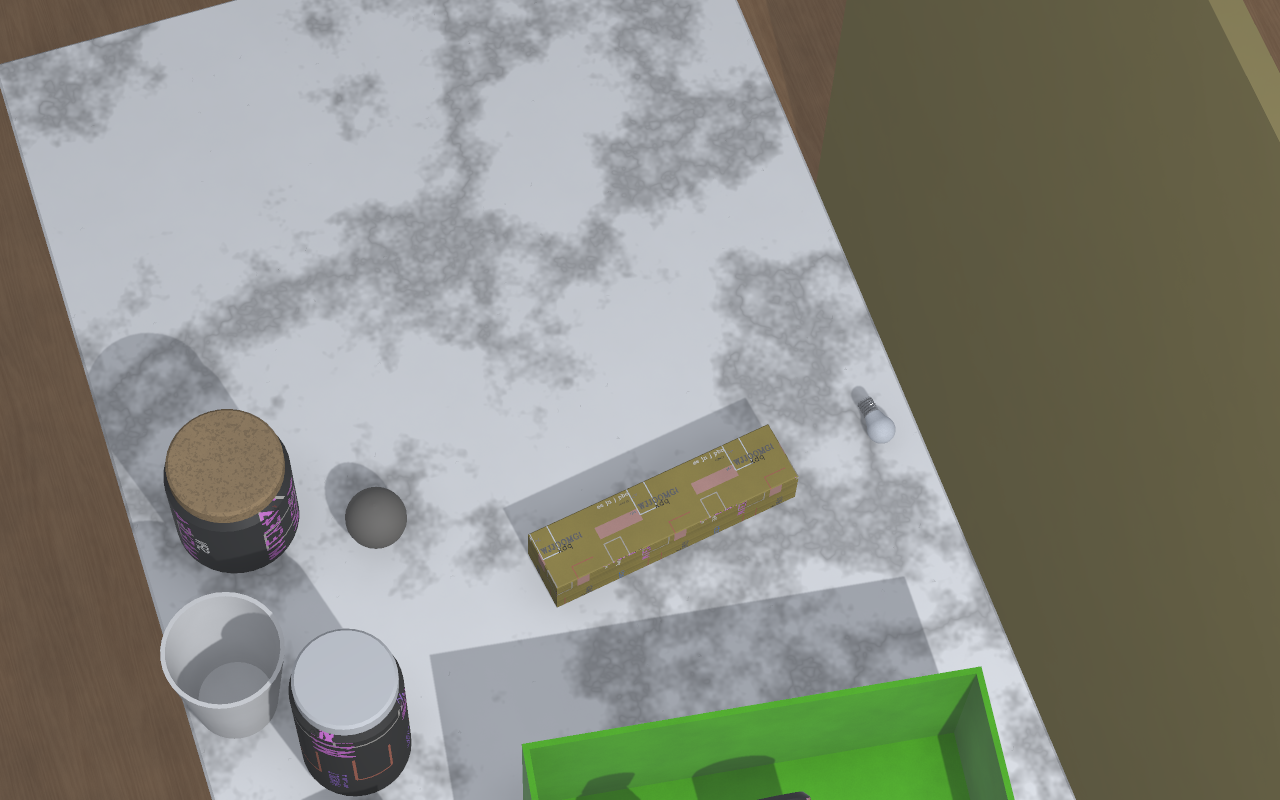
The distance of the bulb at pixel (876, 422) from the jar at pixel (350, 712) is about 0.5 meters.
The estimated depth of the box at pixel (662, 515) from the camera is 2.0 meters.
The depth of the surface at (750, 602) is 2.0 meters.
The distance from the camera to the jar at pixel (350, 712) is 1.9 meters.
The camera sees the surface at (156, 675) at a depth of 2.7 meters.
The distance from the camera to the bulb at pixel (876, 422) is 2.1 meters.
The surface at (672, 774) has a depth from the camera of 2.0 meters.
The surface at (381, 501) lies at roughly 2.0 meters from the camera.
